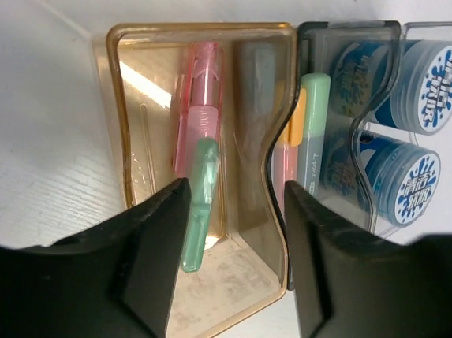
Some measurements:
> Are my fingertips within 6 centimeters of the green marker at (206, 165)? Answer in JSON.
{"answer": true}
